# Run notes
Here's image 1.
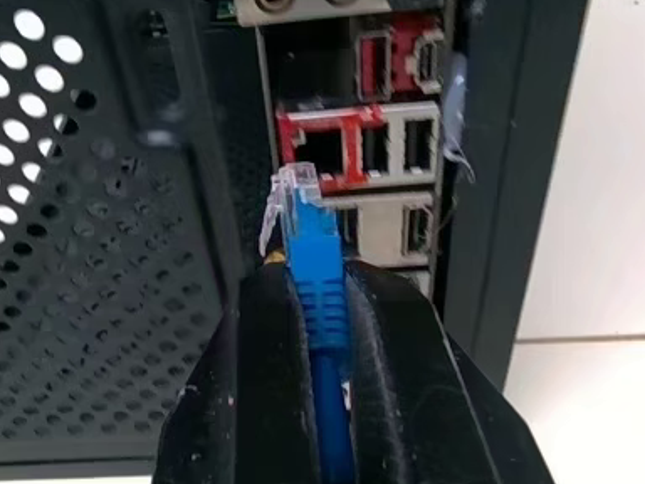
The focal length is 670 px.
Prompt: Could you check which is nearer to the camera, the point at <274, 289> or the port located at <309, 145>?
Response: the point at <274, 289>

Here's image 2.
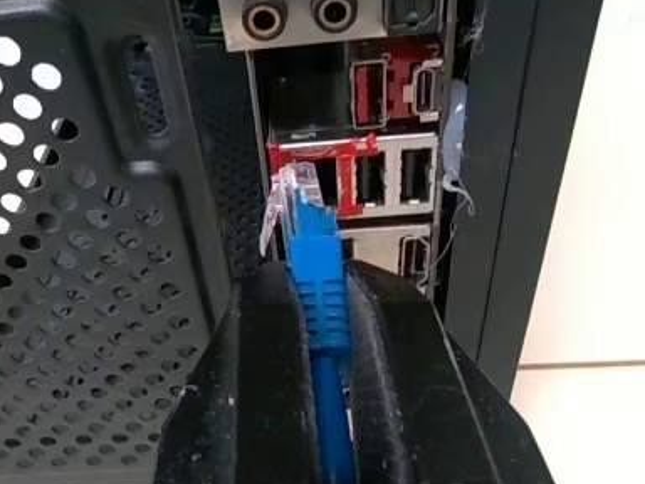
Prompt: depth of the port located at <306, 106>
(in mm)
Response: about 126 millimeters

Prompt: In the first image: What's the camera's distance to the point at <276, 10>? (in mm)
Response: about 115 millimeters

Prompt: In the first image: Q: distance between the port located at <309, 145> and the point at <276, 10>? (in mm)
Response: about 31 millimeters

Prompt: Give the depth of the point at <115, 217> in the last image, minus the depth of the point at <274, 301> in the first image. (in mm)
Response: 49 millimeters

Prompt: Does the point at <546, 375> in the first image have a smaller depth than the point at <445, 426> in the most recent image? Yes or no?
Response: no

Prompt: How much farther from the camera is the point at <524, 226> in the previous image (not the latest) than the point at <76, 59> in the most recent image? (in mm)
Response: 50 millimeters

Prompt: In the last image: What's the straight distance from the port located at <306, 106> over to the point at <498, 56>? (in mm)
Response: about 35 millimeters

